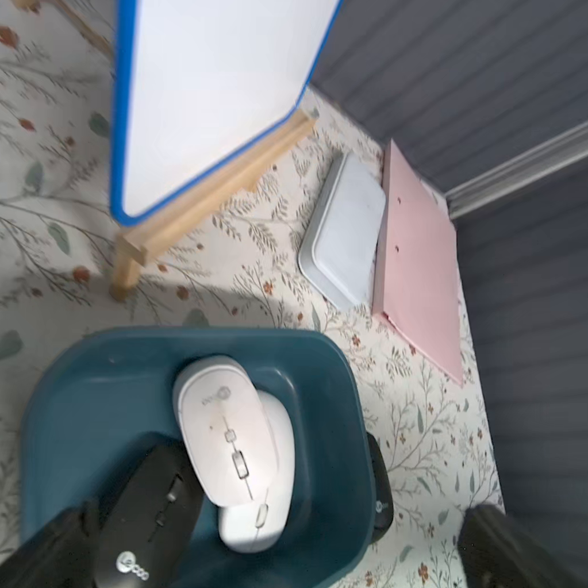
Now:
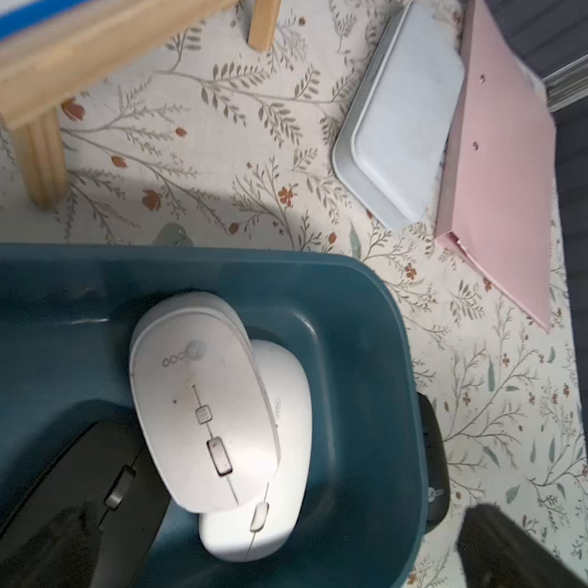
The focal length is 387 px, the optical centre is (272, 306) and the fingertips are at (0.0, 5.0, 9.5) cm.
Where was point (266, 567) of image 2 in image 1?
[265, 557]
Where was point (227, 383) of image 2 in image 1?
[245, 414]
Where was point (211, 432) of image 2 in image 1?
[235, 448]
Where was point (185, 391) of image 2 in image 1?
[217, 420]
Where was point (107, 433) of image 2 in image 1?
[163, 452]
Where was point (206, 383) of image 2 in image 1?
[231, 415]
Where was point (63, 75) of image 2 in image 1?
[173, 239]
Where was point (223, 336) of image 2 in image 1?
[240, 384]
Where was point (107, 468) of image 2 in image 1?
[165, 475]
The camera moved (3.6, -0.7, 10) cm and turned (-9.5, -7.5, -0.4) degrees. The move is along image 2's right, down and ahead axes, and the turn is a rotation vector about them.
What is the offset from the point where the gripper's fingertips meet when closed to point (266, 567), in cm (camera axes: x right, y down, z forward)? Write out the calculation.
Match in image 1: (265, 557)
Lens distortion: small
Corrected for the turn = (265, 557) rotated by (9.5, 7.5, 0.4) degrees = (313, 475)
Parallax in y = 475 - 567 = -92 px
Pixels from centre = 475 - 306 = 169 px
Depth = (focal length * move down - pixels from centre * move ahead) / parallax = (387 * (-0.7) - 169 * 10) / (-92) = (-270.9 - 1690) / (-92) = -1960.9 / (-92) = 21.3 cm
Right of the camera ~ -0.4 cm
Down from the camera ~ 13.4 cm
From the fingertips = (right, down, depth) - fingertips = (-0.4, 13.4, 21.3) - (0.0, 5.0, 9.5) = (-0.4, 8.4, 11.8) cm
Between the fingers? no
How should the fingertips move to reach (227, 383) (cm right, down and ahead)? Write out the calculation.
Match in image 1: (245, 414)
Lens distortion: small
Corrected for the turn = (245, 414) rotated by (9.5, 7.5, 0.4) degrees = (295, 347)
Parallax in x = 295 - 227 = 68 px
Pixels from centre = 295 - 272 = 23 px
Depth = (focal length * move right - pixels from centre * move ahead) / parallax = (387 * 3.6 - 23 * 10) / 68 = (1393.2 - 230) / 68 = 1163.2 / 68 = 17.1 cm
Right of the camera ~ -2.0 cm
Down from the camera ~ 3.2 cm
From the fingertips = (right, down, depth) - fingertips = (-2.0, 3.2, 17.1) - (0.0, 5.0, 9.5) = (-2.0, -1.8, 7.6) cm
Between the fingers? no
